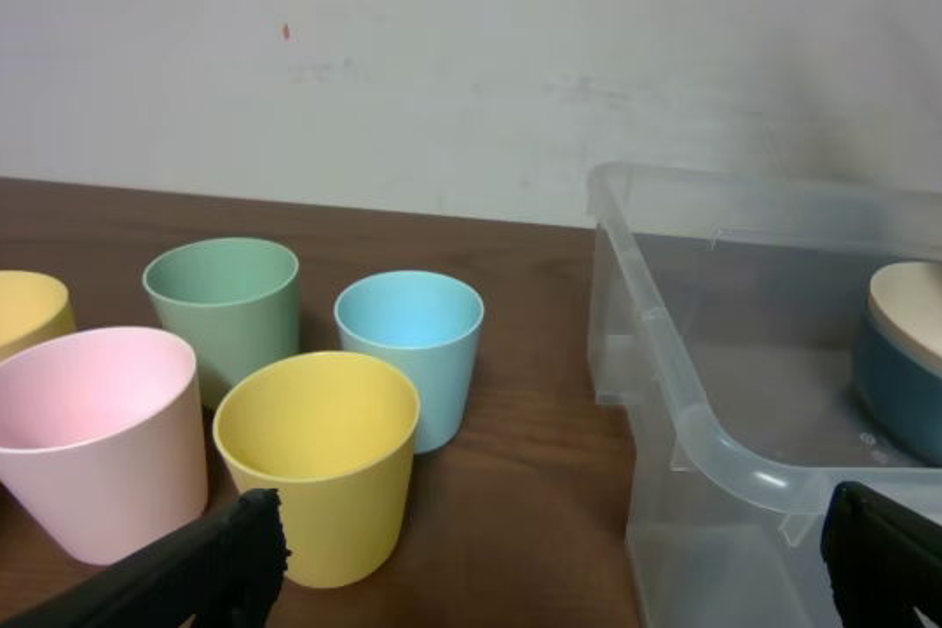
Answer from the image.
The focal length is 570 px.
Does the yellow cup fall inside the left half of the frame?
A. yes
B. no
A.
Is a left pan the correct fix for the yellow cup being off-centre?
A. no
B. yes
B.
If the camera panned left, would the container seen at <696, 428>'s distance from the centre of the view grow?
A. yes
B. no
A.
